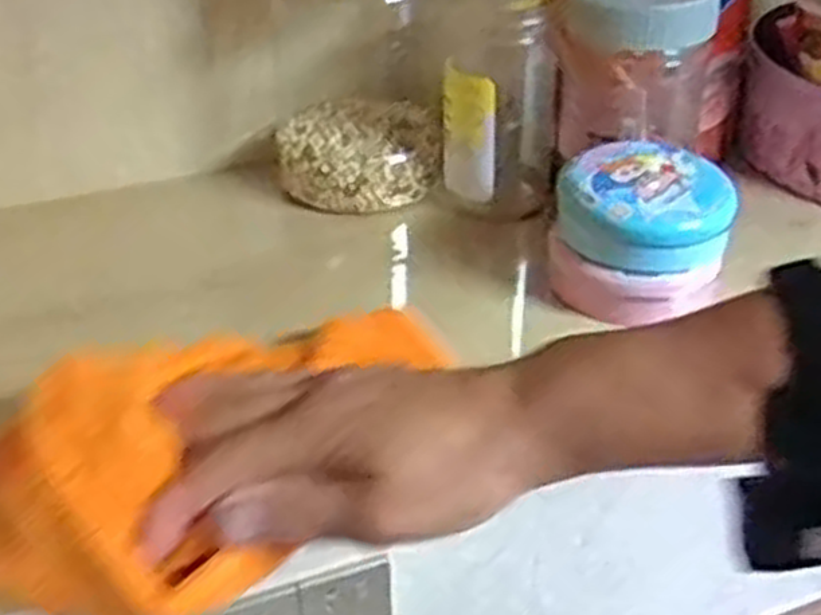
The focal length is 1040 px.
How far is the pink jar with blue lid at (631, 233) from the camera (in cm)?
51.9
